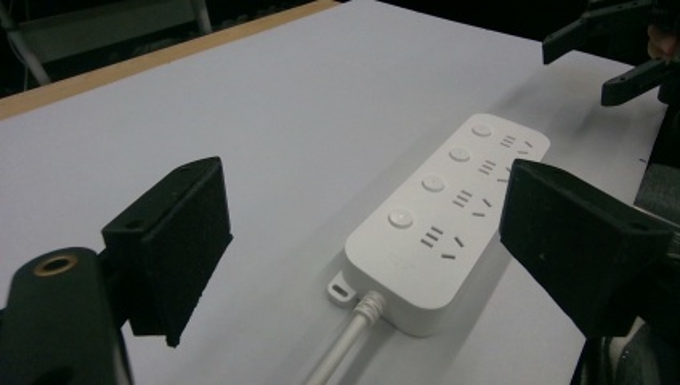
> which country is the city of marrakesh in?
morocco
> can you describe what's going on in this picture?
a white power strip with a row of sockets and round buttons is lying on a pale tabletop with a wooden edge. two black gripper fingers are in the foreground, and another dark gripper can be seen at the top right. the background is mostly dark.
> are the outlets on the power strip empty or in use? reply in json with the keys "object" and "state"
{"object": "power strip outlets", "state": "empty"}
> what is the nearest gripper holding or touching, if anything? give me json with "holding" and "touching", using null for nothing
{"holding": null, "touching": null}
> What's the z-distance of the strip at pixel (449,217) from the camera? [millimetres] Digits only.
221
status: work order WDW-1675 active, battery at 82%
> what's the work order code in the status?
the work order code is WDW-1675.
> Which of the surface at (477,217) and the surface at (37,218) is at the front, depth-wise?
surface at (477,217)
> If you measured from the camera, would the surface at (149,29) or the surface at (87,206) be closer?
surface at (87,206)
